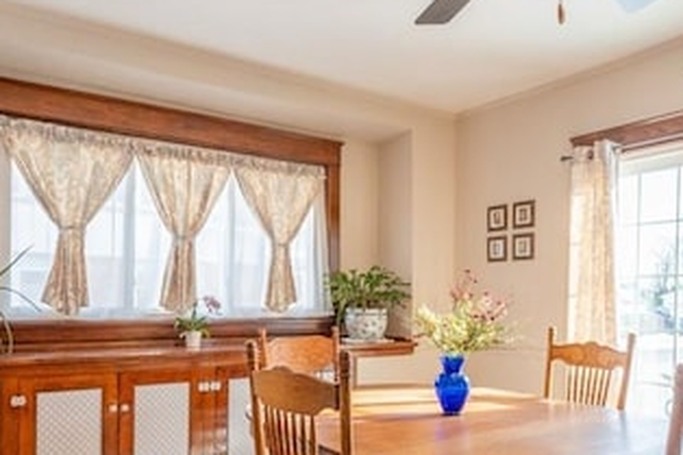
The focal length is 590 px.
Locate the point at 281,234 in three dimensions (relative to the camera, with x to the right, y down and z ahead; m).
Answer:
(-0.45, 0.07, 4.39)

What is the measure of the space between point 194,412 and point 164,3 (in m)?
2.23

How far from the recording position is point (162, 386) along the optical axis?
132 inches

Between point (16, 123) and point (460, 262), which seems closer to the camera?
point (16, 123)

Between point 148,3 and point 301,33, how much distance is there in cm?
81

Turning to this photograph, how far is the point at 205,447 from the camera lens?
11.3 feet

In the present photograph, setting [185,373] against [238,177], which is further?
[238,177]

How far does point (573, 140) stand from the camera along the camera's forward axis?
389cm

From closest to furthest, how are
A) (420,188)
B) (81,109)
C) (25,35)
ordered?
(25,35) → (81,109) → (420,188)

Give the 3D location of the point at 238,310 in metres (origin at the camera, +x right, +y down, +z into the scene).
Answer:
(-0.74, 0.60, 4.17)

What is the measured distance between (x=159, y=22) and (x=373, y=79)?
144 cm

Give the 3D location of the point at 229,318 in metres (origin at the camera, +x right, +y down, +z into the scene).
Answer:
(-0.79, 0.66, 4.10)

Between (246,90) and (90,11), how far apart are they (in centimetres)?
99

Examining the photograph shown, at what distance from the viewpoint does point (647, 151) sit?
3.55 m

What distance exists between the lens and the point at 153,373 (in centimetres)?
332

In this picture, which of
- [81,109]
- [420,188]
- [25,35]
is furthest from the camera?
[420,188]

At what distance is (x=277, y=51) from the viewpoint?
363 centimetres

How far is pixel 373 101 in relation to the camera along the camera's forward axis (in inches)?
173

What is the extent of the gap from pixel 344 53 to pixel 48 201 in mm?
1946

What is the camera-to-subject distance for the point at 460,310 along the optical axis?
2219mm

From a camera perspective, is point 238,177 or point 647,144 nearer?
point 647,144

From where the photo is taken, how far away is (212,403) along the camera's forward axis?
3.50m

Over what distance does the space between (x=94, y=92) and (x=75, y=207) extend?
72 cm
